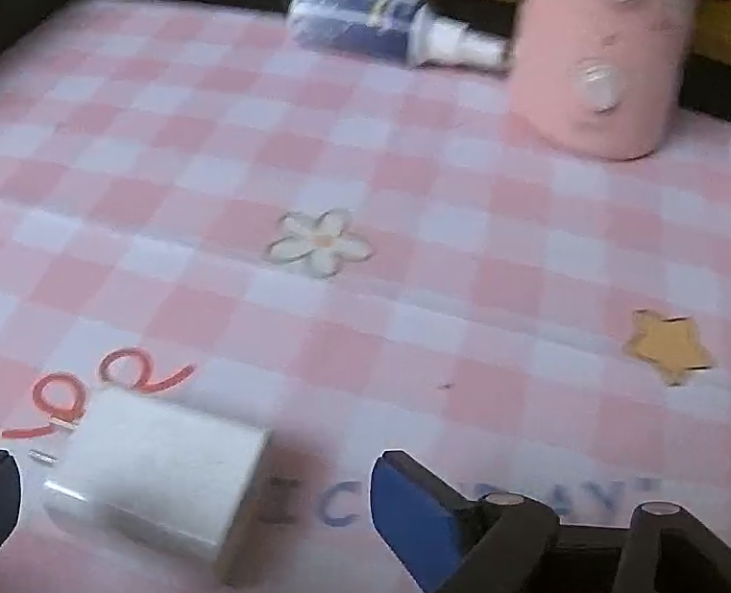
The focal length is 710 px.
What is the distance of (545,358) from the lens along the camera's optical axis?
0.812ft

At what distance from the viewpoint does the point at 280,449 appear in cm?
21.5

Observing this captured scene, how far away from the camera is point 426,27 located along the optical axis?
0.361 m

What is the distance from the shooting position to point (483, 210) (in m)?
0.299

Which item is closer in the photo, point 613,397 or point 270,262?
point 613,397

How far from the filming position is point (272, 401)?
8.96 inches

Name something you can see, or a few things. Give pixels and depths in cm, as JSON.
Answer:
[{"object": "white charger plug", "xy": [155, 495], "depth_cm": 17.1}]

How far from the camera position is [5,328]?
0.783 feet

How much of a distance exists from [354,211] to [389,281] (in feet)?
0.136

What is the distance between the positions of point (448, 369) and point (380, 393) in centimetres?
2.5

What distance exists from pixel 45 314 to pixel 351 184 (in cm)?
13.7

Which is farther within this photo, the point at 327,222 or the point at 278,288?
the point at 327,222

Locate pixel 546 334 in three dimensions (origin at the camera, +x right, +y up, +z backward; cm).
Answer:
(6.6, -1.3, -25.6)

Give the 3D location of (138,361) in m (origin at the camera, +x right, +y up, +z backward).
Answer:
(-0.076, -0.022, -0.234)

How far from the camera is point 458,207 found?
300 mm

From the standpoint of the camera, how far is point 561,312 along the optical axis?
26.2 centimetres

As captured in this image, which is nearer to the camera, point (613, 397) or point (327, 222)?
point (613, 397)

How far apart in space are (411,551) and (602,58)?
0.253m
